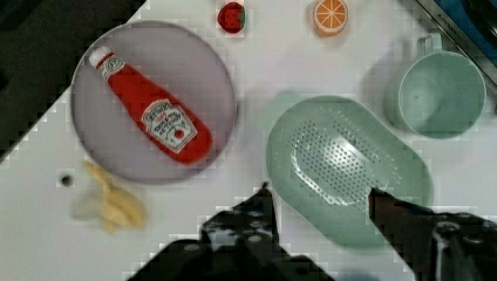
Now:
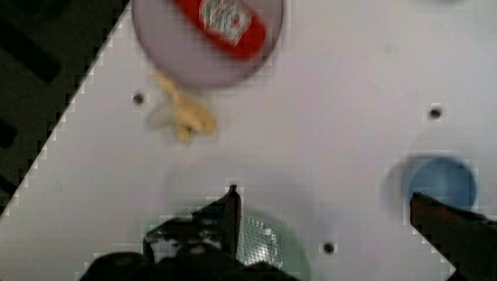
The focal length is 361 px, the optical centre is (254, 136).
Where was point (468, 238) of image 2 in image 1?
on the gripper
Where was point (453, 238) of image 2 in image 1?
on the gripper
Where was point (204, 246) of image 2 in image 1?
on the gripper
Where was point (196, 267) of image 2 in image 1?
on the gripper
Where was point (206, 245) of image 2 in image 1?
on the gripper
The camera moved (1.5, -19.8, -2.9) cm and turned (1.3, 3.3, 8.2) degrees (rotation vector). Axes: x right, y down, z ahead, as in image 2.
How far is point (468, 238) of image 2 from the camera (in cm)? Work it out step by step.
In image 1: it moves with the camera, so can't triangulate
Depth ≈ 12.8 cm
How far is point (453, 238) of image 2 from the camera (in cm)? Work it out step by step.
In image 1: it moves with the camera, so can't triangulate
Depth ≈ 13.8 cm
